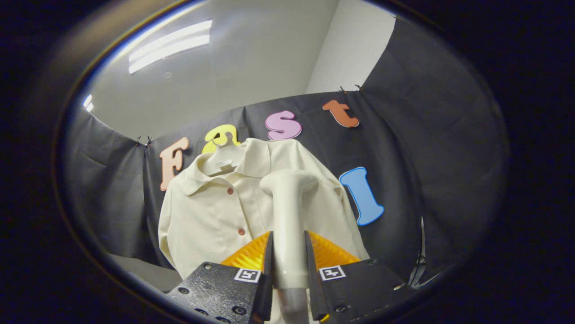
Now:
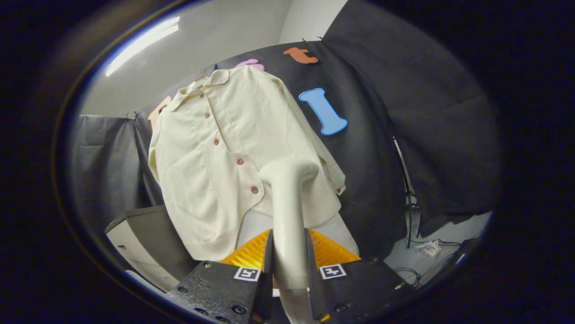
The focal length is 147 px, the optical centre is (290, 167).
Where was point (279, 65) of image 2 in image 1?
[317, 125]
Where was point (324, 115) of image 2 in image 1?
[361, 202]
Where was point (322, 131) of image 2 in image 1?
[358, 221]
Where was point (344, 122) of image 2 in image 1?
[381, 209]
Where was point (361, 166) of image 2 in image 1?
[387, 250]
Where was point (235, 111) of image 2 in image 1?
hidden
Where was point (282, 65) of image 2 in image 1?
[321, 125]
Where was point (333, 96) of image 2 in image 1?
[373, 176]
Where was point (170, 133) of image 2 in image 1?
[185, 234]
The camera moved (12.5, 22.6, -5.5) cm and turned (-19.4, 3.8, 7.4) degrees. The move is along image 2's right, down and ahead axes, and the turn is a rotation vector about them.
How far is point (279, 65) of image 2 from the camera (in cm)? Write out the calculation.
Match in image 1: (317, 125)
Lens distortion: too large to triangulate
Depth ~ 72.5 cm
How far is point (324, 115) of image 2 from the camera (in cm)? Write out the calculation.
Match in image 1: (361, 202)
Lens distortion: too large to triangulate
Depth ~ 70.8 cm
